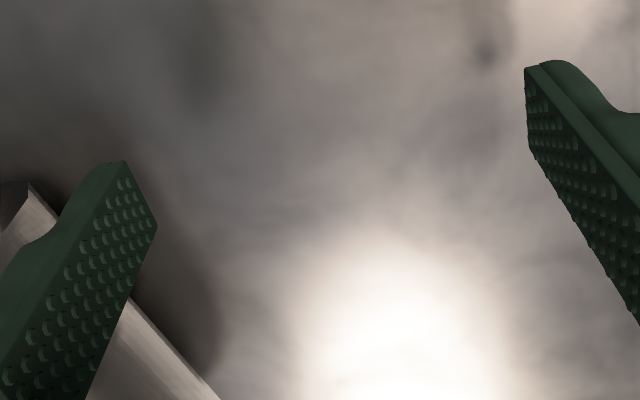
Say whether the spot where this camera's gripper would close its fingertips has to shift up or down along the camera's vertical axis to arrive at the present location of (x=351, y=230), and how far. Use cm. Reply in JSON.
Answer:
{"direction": "down", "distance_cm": 2.3}

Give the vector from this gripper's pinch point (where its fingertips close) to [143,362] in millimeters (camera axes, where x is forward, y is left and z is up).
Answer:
(42, 59, -65)

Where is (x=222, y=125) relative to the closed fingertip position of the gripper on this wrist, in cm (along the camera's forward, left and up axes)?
(3.5, 3.2, 1.1)

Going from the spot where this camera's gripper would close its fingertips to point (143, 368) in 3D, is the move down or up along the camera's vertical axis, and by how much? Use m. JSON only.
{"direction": "down", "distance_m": 0.067}

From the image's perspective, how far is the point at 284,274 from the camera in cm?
21.4

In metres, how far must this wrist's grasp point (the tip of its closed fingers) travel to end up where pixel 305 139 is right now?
0.038

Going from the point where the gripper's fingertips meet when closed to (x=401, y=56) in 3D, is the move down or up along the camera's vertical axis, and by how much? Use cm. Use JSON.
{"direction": "up", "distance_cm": 2.9}

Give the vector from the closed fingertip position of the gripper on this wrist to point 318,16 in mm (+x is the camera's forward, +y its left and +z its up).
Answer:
(15, 2, 39)

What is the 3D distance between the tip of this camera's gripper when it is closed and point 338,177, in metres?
0.044

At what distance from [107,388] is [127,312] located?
26 mm

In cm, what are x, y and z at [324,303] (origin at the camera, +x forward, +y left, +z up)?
(22.2, -0.2, -4.0)

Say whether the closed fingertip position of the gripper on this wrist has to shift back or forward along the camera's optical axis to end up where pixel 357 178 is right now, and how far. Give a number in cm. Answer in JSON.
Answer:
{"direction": "forward", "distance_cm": 4.4}

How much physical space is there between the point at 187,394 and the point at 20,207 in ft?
0.288

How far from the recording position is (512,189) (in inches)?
7.45

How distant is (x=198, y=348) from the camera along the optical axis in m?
0.239

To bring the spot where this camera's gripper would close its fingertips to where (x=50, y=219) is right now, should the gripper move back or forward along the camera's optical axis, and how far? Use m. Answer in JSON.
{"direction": "forward", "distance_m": 0.029}

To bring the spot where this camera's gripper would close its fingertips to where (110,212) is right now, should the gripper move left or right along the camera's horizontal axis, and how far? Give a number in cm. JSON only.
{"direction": "left", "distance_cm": 5.0}

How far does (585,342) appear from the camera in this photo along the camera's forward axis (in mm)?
227

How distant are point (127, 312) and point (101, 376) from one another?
0.077 ft

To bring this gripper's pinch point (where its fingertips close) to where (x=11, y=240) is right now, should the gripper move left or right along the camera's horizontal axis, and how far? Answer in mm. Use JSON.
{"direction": "left", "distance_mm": 84}
